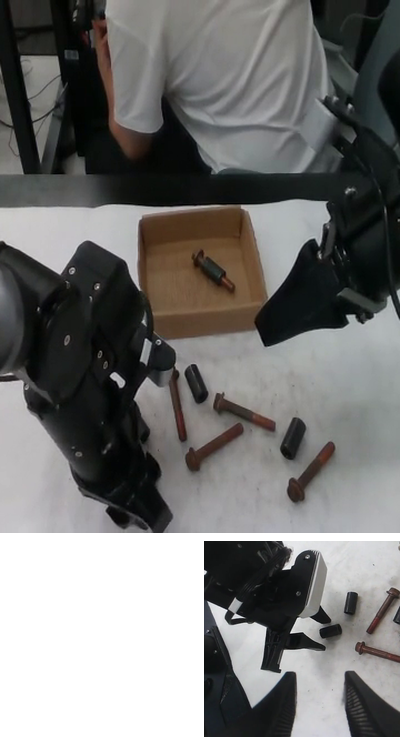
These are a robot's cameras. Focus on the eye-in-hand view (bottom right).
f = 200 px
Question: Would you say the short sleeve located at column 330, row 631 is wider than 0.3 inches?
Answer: yes

